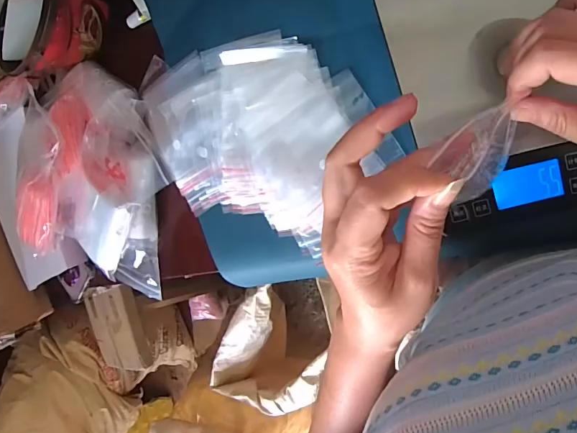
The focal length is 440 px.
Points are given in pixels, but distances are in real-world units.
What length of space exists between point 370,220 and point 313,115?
8.82 inches

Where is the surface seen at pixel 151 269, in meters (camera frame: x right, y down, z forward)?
(-0.164, 0.058, 0.503)

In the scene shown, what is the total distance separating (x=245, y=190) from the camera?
0.43 metres

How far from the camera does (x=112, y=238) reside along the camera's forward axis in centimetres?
47.0

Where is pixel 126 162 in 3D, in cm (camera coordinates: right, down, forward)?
(-18.5, -6.1, 46.9)

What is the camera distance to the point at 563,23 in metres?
0.18

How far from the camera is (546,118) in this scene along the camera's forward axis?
0.20 meters

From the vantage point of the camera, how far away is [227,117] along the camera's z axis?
1.406 ft

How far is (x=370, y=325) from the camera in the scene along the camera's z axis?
239 millimetres

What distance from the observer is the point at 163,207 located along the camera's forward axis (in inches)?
20.02

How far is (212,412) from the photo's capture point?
74.6cm

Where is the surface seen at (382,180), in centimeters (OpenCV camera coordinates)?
(4.2, -1.6, 19.6)

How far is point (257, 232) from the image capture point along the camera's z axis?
447 millimetres
